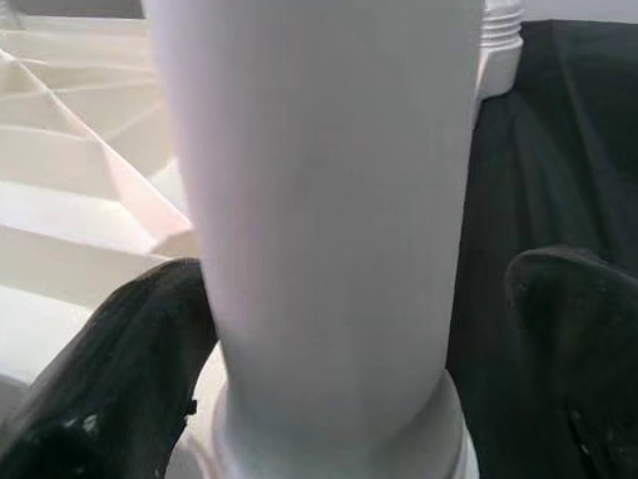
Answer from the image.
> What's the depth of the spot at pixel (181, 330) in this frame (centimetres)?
About 7.5 centimetres
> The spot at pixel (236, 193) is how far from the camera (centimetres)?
About 6.1 centimetres
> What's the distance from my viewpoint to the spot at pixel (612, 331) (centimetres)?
About 6.9 centimetres
